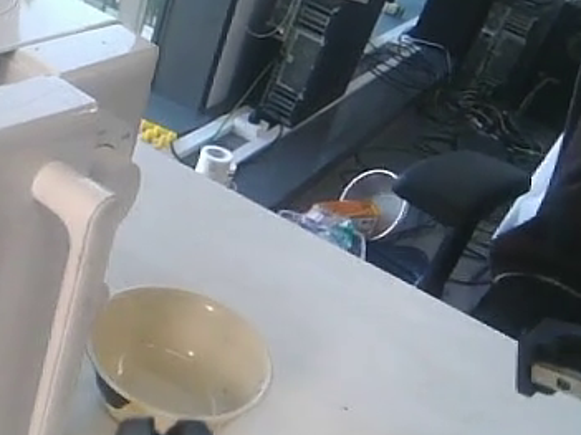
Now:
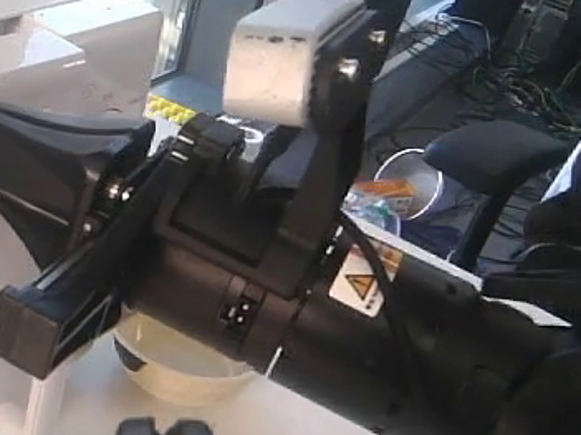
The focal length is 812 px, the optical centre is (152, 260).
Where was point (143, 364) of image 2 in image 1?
[126, 402]
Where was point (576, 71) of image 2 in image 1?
[533, 95]
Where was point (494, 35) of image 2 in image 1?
[454, 58]
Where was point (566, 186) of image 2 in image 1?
[534, 211]
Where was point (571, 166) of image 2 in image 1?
[542, 192]
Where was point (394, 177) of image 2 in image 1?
[359, 198]
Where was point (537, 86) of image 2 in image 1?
[496, 110]
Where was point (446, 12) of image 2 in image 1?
[408, 34]
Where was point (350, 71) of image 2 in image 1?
moved
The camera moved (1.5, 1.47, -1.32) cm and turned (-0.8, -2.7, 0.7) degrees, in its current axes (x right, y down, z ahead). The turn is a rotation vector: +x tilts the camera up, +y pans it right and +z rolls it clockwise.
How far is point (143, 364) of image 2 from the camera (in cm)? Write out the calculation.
Match in image 1: (126, 402)
Lens distortion: small
Corrected for the turn = (126, 402) rotated by (0.8, 2.7, -0.7) degrees = (166, 390)
Disparity in y = 390 - 364 = 26 px
Pixels from centre = 390 - 260 = 130 px
Depth = (focal length × move down - pixels from centre × move ahead) / disparity = (812 × 1.47 - 130 × (-1.32)) / 26 = (1193.64 - (-171.6)) / 26 = 1365.24 / 26 = 52.5 cm
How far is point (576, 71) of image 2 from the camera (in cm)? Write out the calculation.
Match in image 1: (533, 95)
Lens distortion: small
Corrected for the turn = (533, 95) rotated by (0.8, 2.7, -0.7) degrees = (580, 74)
Disparity in x = 580 - 576 = 4 px, too small to triangulate
Depth by eye ≈ 397.5 cm
